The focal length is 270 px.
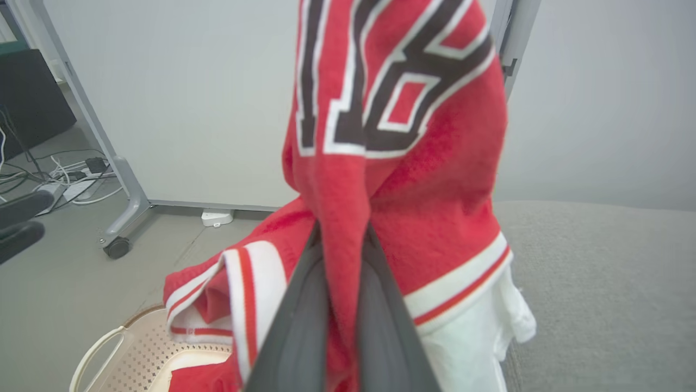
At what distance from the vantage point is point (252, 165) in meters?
0.73

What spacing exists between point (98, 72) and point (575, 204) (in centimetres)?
103.3

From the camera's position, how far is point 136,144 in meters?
0.73

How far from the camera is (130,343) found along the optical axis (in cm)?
45.0

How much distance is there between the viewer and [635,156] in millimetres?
597

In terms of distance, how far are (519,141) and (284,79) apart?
1.830 ft

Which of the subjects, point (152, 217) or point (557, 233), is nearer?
point (557, 233)

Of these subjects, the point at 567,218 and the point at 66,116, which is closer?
the point at 567,218

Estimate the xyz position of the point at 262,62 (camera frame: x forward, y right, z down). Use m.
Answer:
(0.570, -0.180, -0.284)

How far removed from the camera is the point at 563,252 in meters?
0.30

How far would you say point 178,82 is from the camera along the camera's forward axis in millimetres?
614

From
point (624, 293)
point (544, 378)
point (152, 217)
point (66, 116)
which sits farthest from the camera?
point (66, 116)

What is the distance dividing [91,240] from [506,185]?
4.101 feet

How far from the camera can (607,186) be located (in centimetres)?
65.4

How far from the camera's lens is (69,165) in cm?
114.5

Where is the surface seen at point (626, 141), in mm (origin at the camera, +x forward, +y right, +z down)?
(580, 648, -122)

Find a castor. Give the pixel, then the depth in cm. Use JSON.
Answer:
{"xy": [117, 247], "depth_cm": 74.9}

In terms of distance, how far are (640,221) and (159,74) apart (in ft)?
3.06

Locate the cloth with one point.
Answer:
(408, 164)
